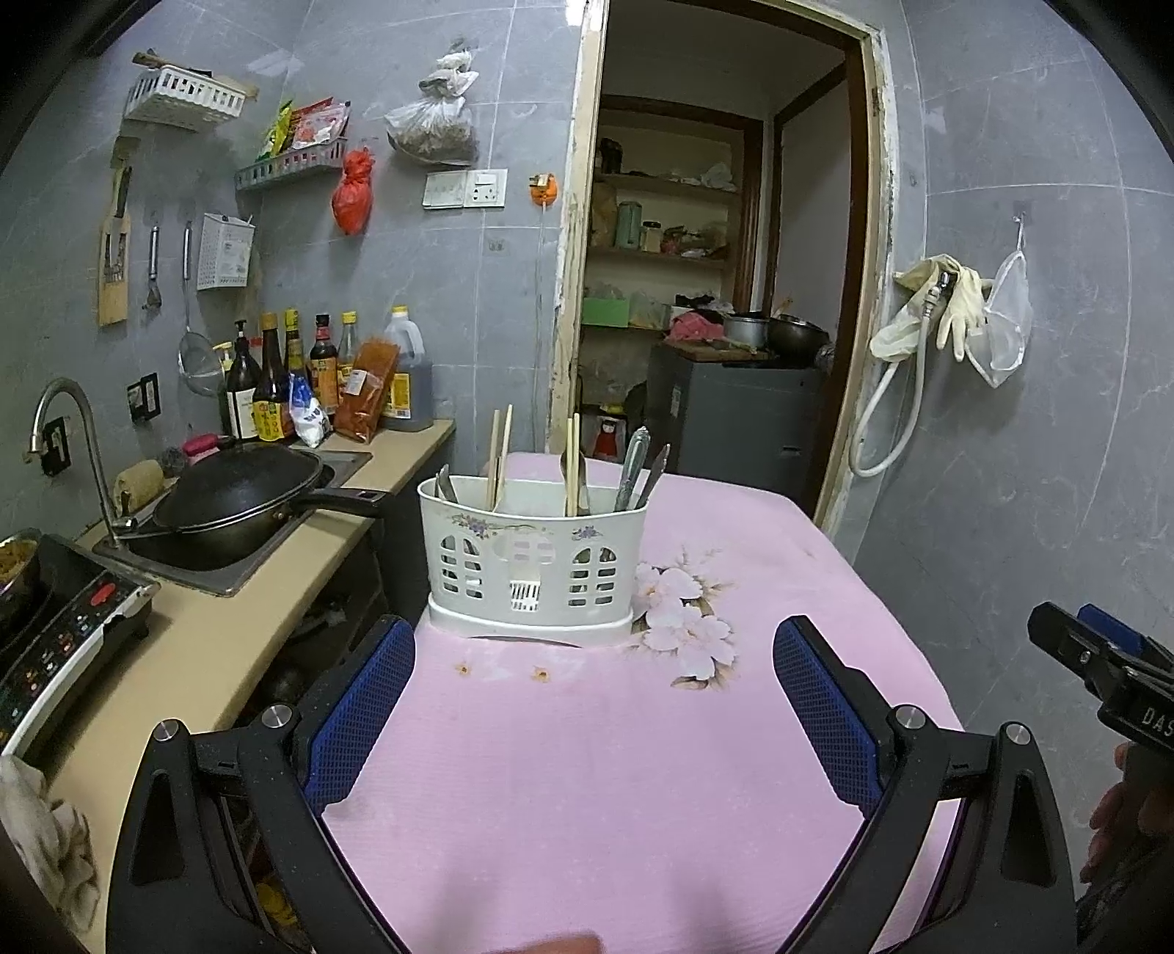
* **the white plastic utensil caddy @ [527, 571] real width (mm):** 173
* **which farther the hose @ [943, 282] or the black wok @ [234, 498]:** hose
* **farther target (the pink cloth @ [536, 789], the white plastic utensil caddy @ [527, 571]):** white plastic utensil caddy
